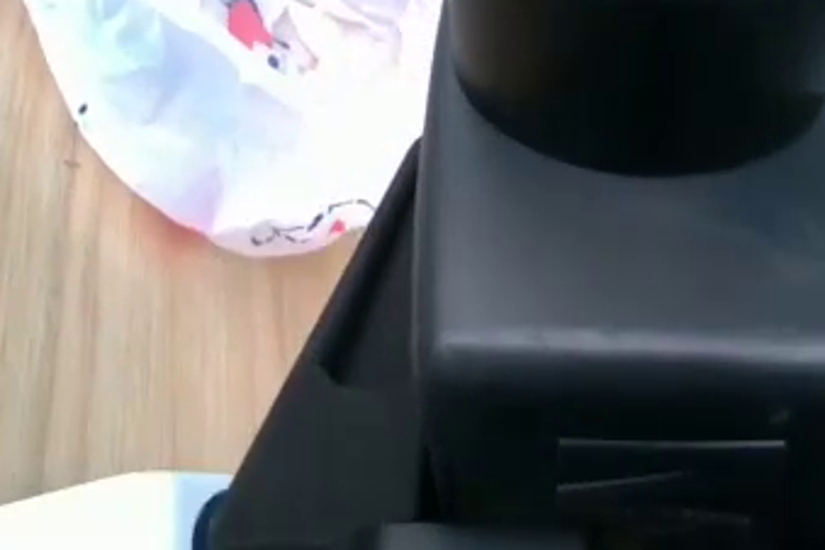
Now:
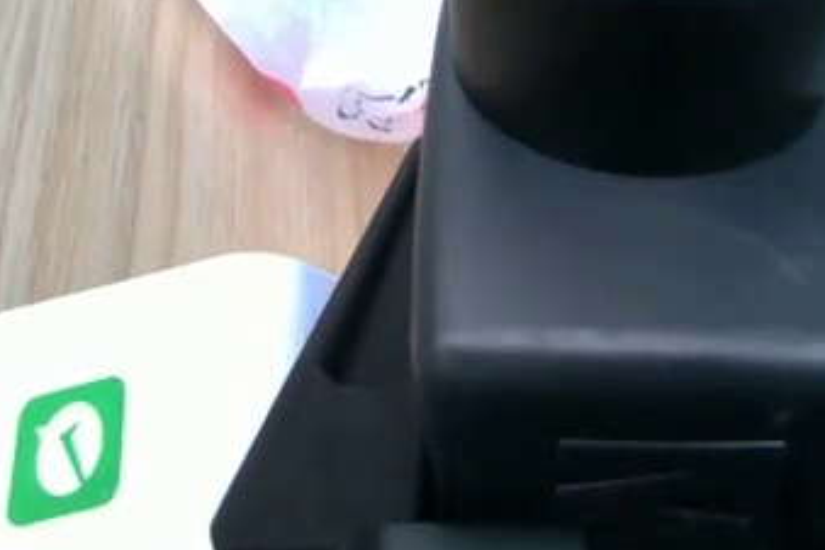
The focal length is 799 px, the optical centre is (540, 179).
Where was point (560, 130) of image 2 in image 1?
on the gripper
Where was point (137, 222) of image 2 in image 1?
[53, 396]
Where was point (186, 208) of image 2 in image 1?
[101, 369]
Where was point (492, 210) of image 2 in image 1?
on the gripper
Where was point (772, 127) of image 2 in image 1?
on the gripper
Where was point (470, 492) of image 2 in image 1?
on the gripper
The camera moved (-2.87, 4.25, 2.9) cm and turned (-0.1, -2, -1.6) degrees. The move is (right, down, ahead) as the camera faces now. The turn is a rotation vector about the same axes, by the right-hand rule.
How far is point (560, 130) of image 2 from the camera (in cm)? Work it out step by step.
Same point in image 1: it moves with the camera, so can't triangulate
Depth ≈ 6.8 cm
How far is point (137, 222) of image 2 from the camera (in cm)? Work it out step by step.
Same point in image 1: (53, 396)
Lens distortion: small
Without the rotation = (53, 396) rotated by (0.1, 2, 1.6) degrees = (85, 377)
Parallax in y = 377 - 222 = 155 px
Pixels from centre = 377 - 179 = 198 px
Depth = (focal length · move down - pixels from centre · move ahead) / parallax = (799 · 4.25 - 198 · 2.9) / 155 = (3395.75 - 574.2) / 155 = 2821.55 / 155 = 18.2 cm
